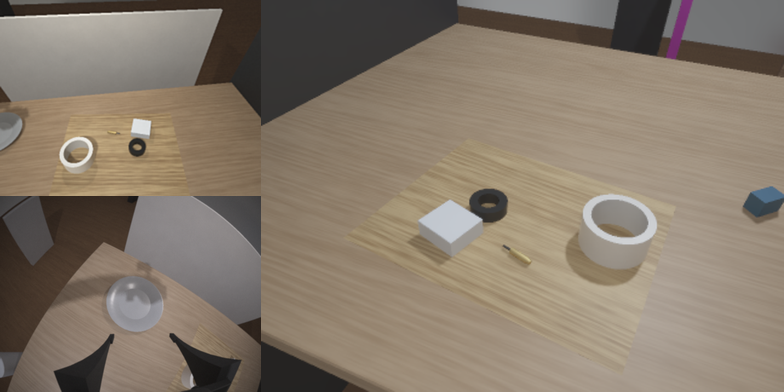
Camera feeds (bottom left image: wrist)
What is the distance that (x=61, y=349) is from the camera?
0.953ft

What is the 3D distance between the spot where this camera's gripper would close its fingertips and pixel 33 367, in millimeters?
358

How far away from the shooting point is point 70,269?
138.3 centimetres

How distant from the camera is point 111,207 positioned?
6.752 ft

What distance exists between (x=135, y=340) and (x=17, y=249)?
2.224 meters

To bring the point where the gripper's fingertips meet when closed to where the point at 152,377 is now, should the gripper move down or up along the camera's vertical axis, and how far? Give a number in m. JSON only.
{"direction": "down", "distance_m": 0.196}

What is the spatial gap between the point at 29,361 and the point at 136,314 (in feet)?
1.201

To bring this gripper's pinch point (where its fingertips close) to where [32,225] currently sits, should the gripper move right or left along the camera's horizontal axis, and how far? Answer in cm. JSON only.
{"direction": "left", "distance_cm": 110.5}

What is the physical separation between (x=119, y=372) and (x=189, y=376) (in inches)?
8.17

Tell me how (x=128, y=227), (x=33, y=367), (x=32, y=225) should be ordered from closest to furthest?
(x=33, y=367)
(x=32, y=225)
(x=128, y=227)

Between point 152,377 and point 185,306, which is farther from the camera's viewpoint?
point 185,306

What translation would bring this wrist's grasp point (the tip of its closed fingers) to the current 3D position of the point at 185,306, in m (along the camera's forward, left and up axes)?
(0.277, -0.185, 0.004)

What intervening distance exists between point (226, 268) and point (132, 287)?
1.933 feet

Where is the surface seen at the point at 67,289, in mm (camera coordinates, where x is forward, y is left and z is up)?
(360, 197, 15)

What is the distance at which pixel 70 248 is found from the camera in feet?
4.925

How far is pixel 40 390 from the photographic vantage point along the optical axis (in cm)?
22.0

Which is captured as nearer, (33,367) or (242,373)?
(33,367)

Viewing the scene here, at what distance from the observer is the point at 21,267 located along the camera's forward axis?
1243mm

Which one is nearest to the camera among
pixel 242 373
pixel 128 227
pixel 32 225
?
pixel 242 373

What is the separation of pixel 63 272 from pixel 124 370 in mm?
1397

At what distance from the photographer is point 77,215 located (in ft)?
5.902

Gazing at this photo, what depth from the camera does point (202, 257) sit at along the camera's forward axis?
0.613 metres

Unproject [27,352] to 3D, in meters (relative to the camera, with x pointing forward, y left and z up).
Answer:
(0.256, 0.311, -0.176)

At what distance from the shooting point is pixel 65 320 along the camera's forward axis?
324 mm

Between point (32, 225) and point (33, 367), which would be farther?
point (32, 225)

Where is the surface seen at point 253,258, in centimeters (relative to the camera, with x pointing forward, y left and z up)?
(40.6, -64.0, 18.6)

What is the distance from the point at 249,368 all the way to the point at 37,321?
1806mm
